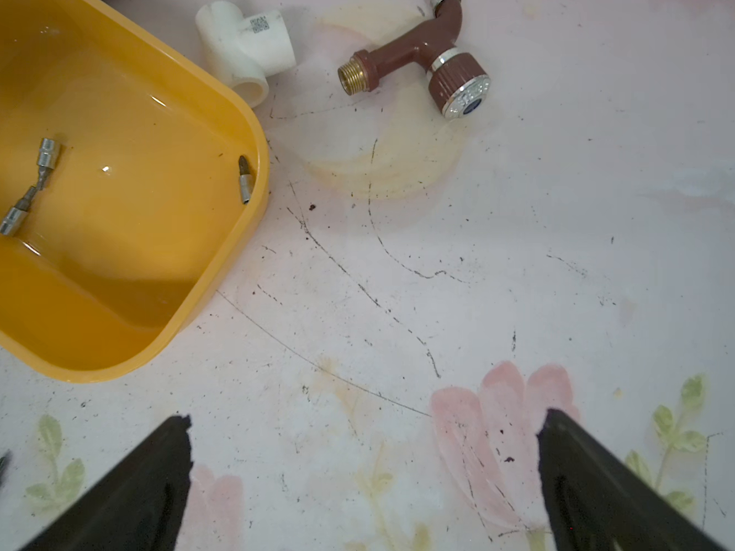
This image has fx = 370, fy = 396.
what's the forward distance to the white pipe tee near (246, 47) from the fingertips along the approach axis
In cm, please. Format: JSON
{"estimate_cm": 20.5}
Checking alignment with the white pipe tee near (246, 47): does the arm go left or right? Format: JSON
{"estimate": "left"}
